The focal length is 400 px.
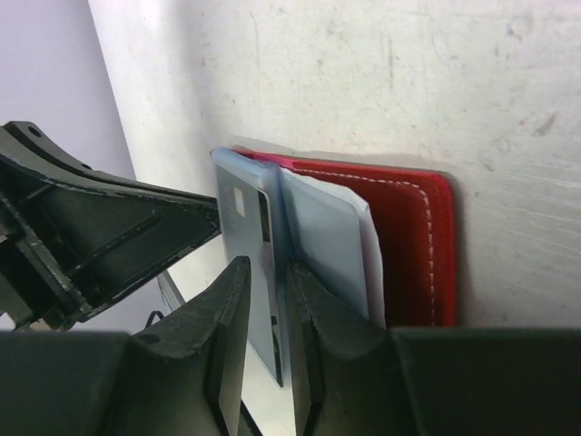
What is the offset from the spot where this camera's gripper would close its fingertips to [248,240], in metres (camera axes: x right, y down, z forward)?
(-0.008, -0.009, 0.011)

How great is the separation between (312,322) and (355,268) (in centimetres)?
2.5

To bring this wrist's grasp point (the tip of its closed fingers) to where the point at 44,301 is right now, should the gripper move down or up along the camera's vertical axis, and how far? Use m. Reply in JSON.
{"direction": "down", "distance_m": 0.020}

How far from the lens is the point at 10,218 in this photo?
16.4cm

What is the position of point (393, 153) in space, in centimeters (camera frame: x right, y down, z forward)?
(2.5, -1.5, 9.5)

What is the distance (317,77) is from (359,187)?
3.5cm

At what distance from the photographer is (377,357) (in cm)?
4.0

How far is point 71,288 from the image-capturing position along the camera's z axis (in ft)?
0.573

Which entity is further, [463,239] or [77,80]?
[77,80]

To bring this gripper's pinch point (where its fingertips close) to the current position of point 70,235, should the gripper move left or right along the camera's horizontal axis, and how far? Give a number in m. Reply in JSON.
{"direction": "left", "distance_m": 0.094}

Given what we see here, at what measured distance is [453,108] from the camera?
0.077 meters

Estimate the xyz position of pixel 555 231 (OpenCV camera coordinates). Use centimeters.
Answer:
(4.4, 0.2, 6.6)

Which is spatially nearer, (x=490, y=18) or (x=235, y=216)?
(x=490, y=18)

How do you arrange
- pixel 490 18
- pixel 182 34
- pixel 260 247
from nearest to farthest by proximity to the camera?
pixel 490 18 < pixel 260 247 < pixel 182 34

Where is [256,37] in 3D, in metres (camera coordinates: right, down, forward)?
(-0.012, -0.064, 0.139)

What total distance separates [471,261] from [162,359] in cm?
6.6

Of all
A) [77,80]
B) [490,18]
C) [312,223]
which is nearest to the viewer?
[490,18]

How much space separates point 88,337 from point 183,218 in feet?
0.536

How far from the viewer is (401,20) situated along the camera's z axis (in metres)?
0.081

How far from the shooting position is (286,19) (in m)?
0.119

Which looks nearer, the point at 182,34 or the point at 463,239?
the point at 463,239

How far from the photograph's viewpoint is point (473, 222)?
3.16 inches

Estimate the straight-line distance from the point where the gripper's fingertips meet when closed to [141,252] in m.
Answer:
0.075

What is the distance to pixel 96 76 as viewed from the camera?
62.5 centimetres

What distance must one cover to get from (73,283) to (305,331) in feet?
0.448

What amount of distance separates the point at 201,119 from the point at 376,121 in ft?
0.488

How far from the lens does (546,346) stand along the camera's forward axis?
1.33 inches
